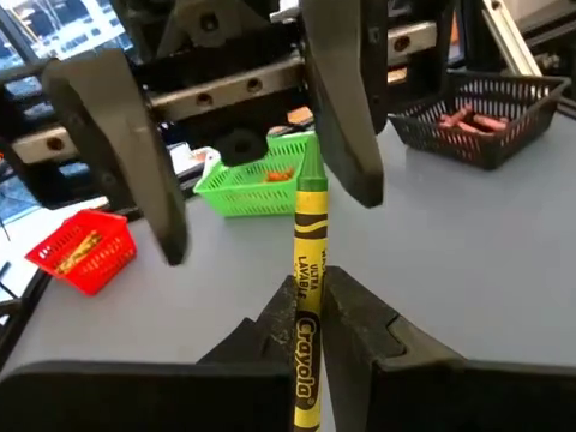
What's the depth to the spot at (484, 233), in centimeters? approx. 35.9 cm
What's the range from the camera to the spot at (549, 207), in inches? approx. 14.1 in
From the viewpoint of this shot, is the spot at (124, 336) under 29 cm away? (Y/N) N
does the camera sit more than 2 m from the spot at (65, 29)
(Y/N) Y
